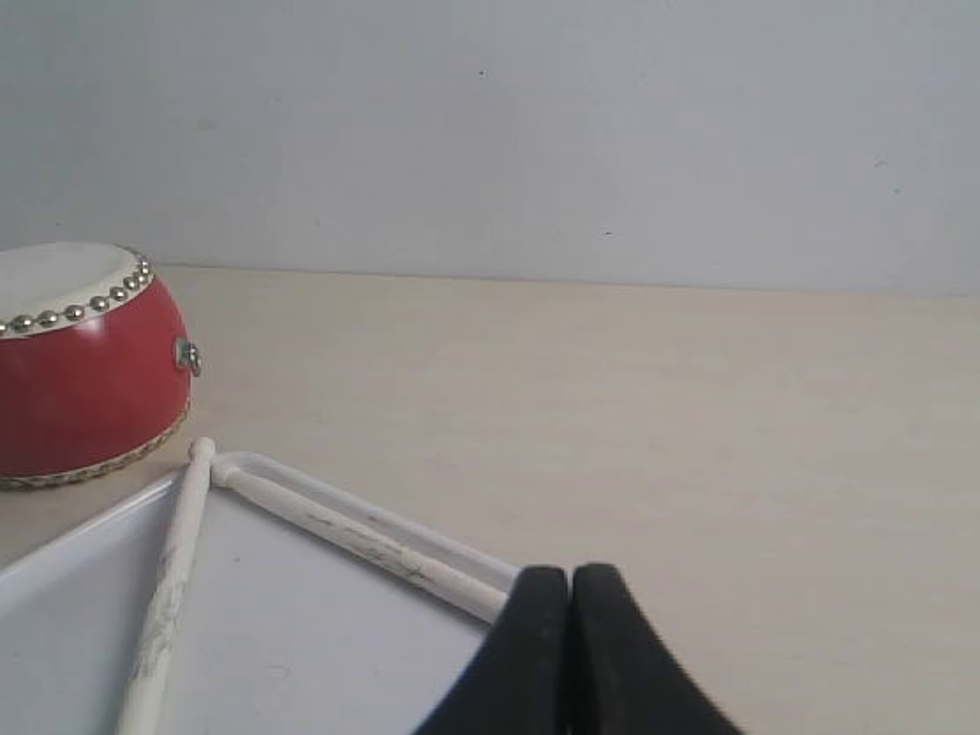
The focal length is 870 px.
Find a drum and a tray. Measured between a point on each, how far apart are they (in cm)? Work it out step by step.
Drum: at (99, 360), depth ≈ 46.4 cm
Tray: at (311, 661), depth ≈ 36.7 cm
Gap across the image ≈ 19.1 cm
Depth gap = 46.4 - 36.7 = 9.7 cm
Straight-line distance = sqrt(gap across the image^2 + depth gap^2) = sqrt(19.1^2 + 9.7^2) = 21.4 cm
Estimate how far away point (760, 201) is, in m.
0.649
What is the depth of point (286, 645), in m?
0.375
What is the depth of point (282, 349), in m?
0.626
